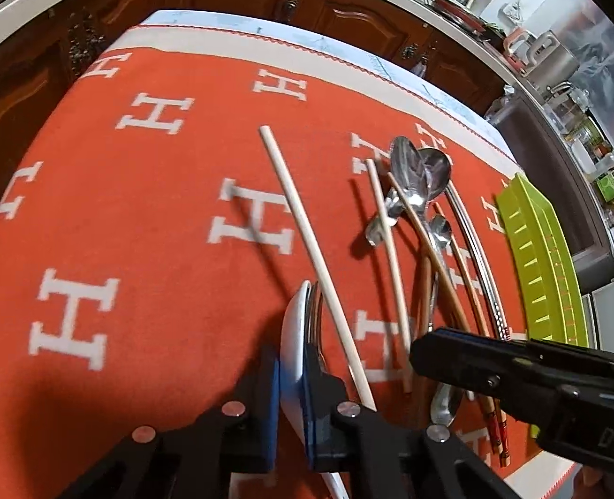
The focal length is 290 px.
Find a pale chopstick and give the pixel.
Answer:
(309, 249)

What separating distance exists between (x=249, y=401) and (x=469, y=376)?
0.09m

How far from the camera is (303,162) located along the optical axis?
0.645ft

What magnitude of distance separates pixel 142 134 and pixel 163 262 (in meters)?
0.10

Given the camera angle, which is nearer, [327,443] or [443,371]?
[327,443]

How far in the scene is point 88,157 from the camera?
14.0cm

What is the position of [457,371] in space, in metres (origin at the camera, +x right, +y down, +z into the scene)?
(0.062, 0.047, 0.098)

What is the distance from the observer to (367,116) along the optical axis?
25.9 centimetres

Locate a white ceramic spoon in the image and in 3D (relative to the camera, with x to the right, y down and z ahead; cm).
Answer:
(292, 334), at (-0.5, 3.2, 10.6)

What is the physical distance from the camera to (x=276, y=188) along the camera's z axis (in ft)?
0.58

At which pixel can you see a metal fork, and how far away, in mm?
(317, 328), 121 mm

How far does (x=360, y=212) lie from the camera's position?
0.20m

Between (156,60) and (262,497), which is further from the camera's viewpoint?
(156,60)

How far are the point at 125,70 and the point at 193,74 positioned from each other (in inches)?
2.61

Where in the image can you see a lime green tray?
[538, 263]

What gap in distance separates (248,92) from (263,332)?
7.58 inches

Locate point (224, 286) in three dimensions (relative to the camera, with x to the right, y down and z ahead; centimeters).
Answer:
(-4.1, 1.8, 13.9)

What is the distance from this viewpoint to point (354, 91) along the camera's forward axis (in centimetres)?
27.7

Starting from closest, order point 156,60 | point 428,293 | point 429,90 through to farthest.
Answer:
point 428,293 → point 156,60 → point 429,90

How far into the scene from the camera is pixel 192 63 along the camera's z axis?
21.2 cm

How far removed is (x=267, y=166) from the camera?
0.602 feet
